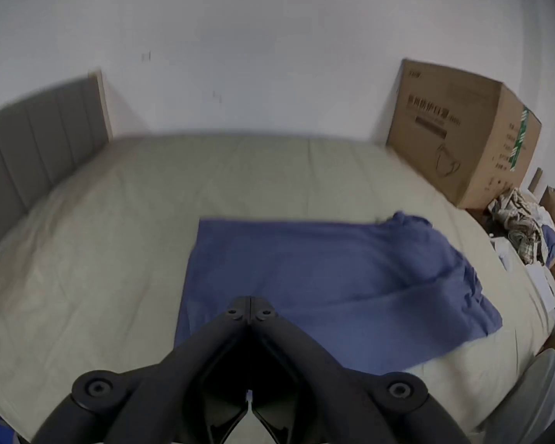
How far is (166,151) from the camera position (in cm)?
75.1

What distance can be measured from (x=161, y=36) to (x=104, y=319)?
1.069 meters

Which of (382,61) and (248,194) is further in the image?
(382,61)

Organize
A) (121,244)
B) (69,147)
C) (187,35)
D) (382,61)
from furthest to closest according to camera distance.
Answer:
(382,61), (187,35), (69,147), (121,244)

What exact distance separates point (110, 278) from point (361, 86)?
1214 millimetres

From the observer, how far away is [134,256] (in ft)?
1.219

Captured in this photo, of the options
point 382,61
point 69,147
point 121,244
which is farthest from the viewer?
point 382,61

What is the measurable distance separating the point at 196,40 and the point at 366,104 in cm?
87.3

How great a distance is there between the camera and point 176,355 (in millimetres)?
61

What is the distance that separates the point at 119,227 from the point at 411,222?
70.5 centimetres

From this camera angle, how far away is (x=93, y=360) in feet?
0.679

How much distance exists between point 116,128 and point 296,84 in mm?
947

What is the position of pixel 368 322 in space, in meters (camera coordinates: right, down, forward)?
(0.156, 0.170, 0.331)

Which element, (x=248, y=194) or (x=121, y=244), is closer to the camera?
(x=121, y=244)

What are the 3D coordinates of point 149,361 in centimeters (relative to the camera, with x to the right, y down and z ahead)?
(-17.4, 20.5, 23.8)

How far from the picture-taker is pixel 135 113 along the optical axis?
843mm

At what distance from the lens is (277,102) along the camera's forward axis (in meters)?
0.924

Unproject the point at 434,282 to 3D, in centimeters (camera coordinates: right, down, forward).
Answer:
(34.0, 13.6, 39.1)

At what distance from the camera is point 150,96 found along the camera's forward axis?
80.5 centimetres

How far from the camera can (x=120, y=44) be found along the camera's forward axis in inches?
23.57

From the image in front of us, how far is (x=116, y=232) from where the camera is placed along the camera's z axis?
40.9 centimetres

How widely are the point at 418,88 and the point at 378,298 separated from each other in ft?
3.236
